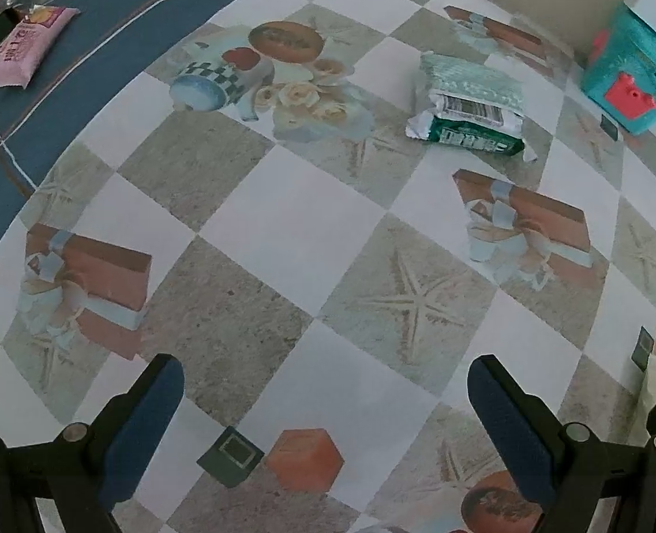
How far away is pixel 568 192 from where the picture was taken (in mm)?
180

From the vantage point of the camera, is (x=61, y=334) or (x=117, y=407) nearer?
(x=117, y=407)

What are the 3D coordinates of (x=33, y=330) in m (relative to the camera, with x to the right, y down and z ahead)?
(-0.156, 0.035, 0.137)

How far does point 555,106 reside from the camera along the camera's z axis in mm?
202

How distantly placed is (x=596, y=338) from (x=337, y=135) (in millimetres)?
185

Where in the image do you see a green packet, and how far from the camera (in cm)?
[469, 111], 15.8 cm

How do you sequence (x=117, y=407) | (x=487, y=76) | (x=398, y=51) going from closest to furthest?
1. (x=117, y=407)
2. (x=487, y=76)
3. (x=398, y=51)

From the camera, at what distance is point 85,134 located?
0.171m

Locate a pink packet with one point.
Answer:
(31,47)

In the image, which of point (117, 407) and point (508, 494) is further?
point (508, 494)

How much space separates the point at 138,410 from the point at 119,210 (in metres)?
0.122

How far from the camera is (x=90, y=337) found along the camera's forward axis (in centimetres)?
14.1

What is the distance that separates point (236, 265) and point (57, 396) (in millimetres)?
117

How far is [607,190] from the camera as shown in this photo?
0.184 meters

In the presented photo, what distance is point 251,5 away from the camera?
20.9cm

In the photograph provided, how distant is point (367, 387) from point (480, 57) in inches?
9.20

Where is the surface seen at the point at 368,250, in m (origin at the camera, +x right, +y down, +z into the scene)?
(0.019, -0.007, 0.161)

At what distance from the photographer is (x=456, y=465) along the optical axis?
13.6 centimetres

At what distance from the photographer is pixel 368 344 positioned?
15.0cm

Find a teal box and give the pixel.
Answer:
(637,87)
